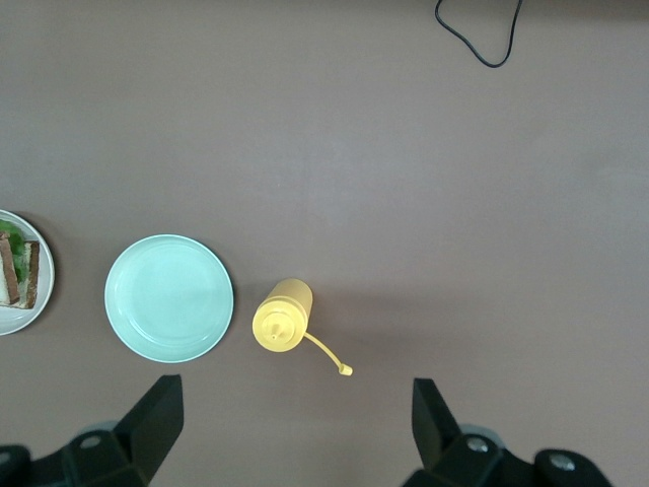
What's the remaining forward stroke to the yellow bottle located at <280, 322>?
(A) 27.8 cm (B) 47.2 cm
A
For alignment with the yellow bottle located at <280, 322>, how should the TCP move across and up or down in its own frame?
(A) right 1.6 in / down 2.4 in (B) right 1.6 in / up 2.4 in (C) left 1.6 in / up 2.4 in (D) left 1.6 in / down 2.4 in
D
